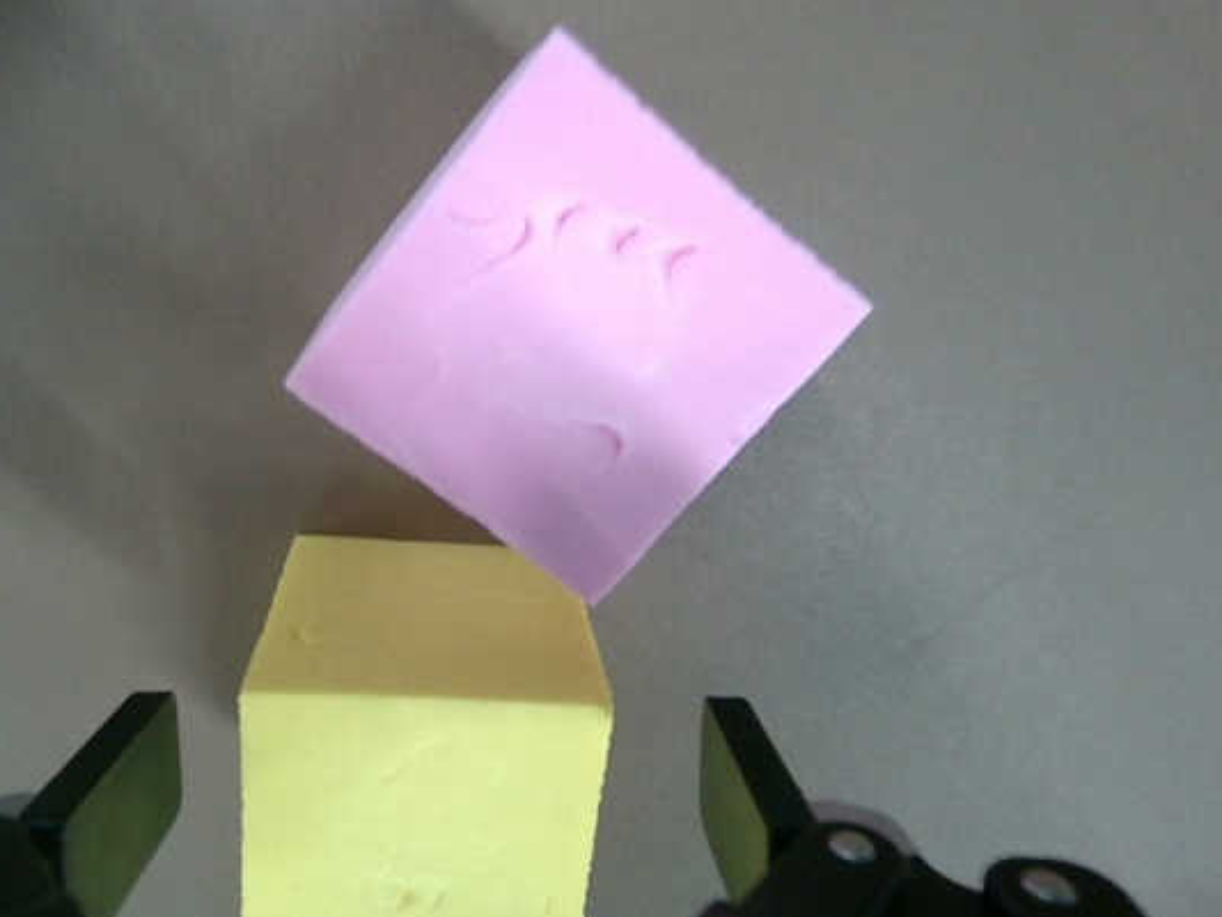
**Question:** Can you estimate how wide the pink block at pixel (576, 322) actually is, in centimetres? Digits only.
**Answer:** 5.8

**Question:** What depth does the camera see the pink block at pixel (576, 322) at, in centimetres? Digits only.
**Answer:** 12.5

